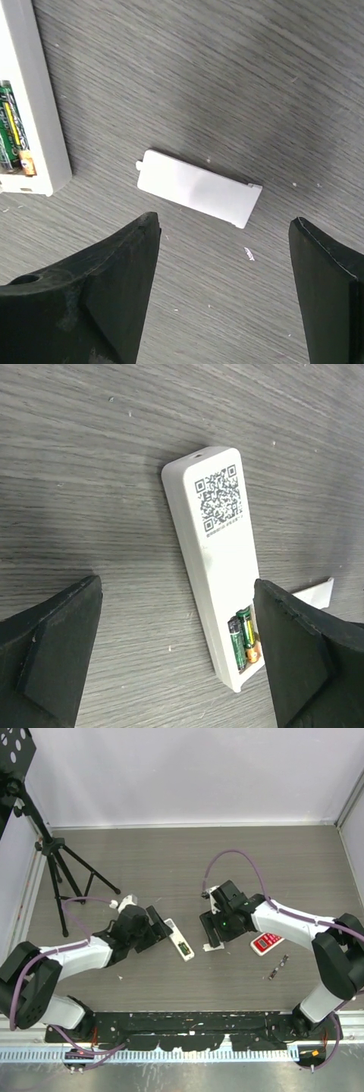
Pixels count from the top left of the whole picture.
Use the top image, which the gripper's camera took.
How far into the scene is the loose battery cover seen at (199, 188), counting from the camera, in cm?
17

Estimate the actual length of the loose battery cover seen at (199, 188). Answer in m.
0.07

